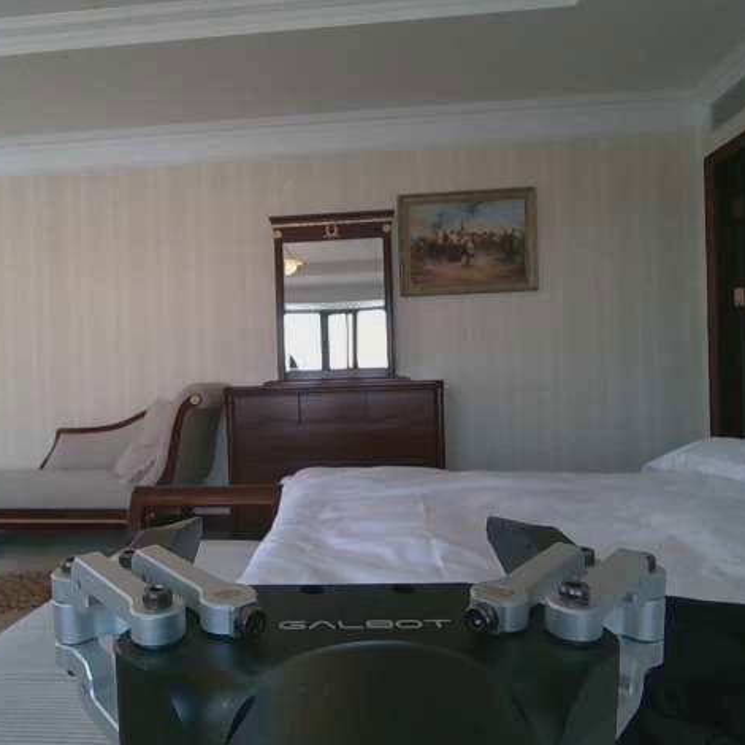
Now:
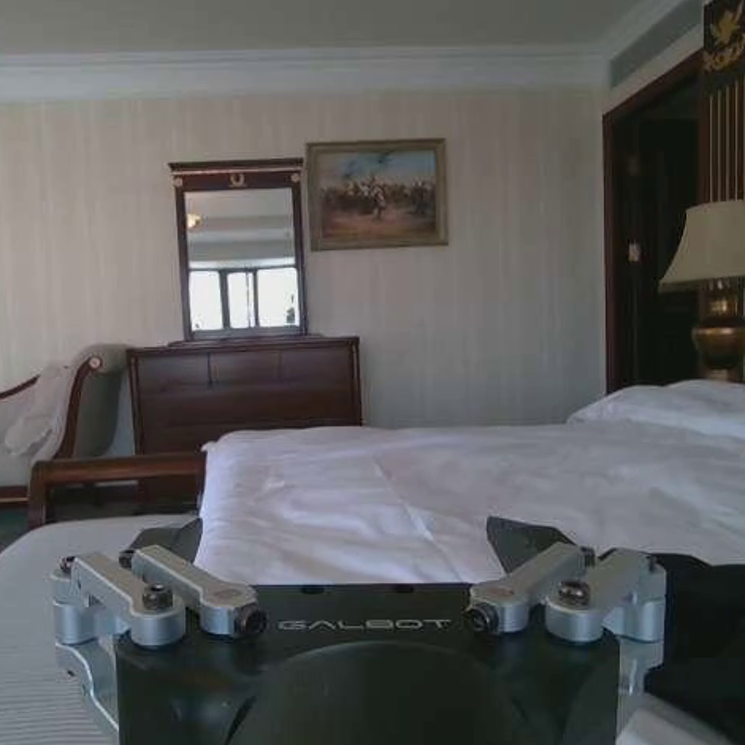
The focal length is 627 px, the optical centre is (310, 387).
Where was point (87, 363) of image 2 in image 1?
[189, 400]
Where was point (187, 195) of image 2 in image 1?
[286, 246]
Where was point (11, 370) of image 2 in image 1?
[125, 404]
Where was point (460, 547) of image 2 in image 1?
[464, 574]
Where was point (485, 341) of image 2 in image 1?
[577, 387]
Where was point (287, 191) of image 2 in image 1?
[379, 240]
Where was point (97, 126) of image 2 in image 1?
[207, 185]
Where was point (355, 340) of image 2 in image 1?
[440, 383]
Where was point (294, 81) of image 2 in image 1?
[387, 139]
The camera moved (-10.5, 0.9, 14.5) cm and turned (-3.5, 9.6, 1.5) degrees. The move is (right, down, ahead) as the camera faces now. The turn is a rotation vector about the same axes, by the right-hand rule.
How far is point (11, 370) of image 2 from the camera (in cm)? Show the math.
In image 1: (125, 404)
Lens distortion: small
Without the rotation = (125, 404) rotated by (3.5, -9.6, -1.5) degrees = (4, 372)
Disparity in x = 4 - 11 = -7 px, too small to triangulate
Depth by eye: about 346.8 cm
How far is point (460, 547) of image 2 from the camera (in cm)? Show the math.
In image 1: (464, 574)
Lens distortion: small
Without the rotation = (464, 574) rotated by (3.5, -9.6, -1.5) degrees = (359, 526)
Disparity in x = 359 - 460 = -101 px
Pixels from centre = 359 - 310 = 49 px
Depth = (focal length * move right - pixels from centre * move ahead) / disparity = (627 * (-10.5) - 49 * 14.5) / (-101) = (-6583.5 - 710.5) / (-101) = -7294 / (-101) = 72.2 cm
